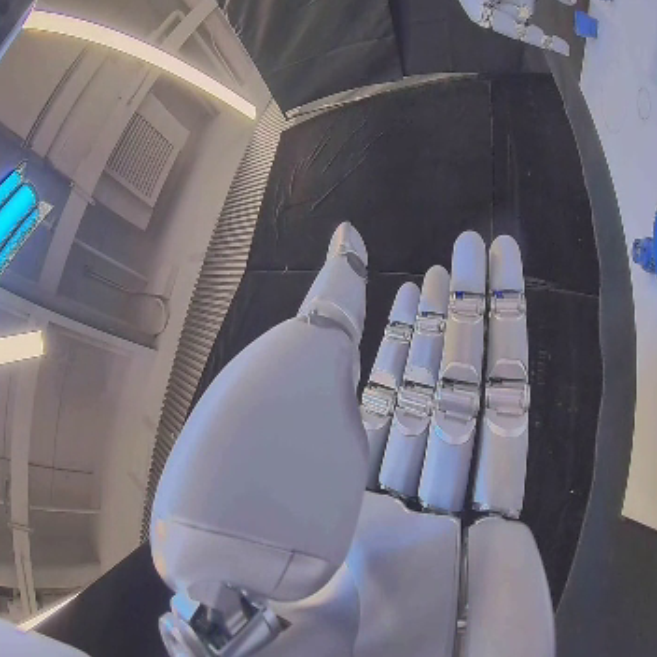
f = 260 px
What depth does the camera see pixel [97, 331] at? I need it in m. Tell me briefly.
Roughly 1.40m.
Is pixel [519, 208] nearer the camera than pixel [271, 258], or is it the reverse? Answer in a sentence.
Pixel [519, 208] is the nearer one.
which of pixel [310, 239] and pixel [213, 234] does the camera see from farther away
Answer in a sentence.
It's pixel [213, 234].
How far back from the lens is pixel [124, 241]? I need it in m. Answer in a sentence.
I'd estimate 1.64m.
Checking: how far is pixel [189, 292] from my camera right now? I need it in m. Answer in a sentence.
The camera is 1.56m from pixel [189, 292].
